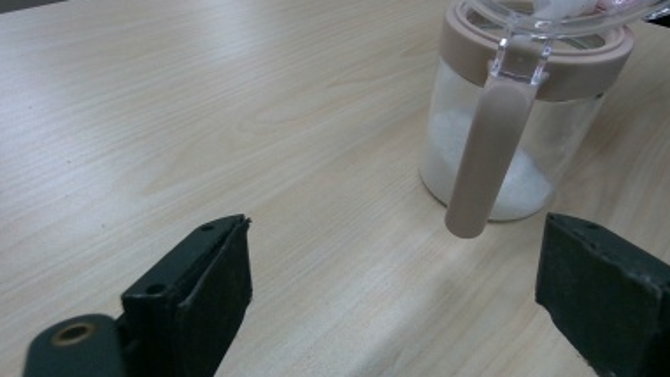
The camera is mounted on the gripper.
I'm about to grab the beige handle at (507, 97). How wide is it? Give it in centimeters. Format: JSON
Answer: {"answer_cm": 1.6}
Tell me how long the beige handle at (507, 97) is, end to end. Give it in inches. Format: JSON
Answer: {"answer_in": 2.6}
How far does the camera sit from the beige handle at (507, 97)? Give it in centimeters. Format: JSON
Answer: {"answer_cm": 13.0}
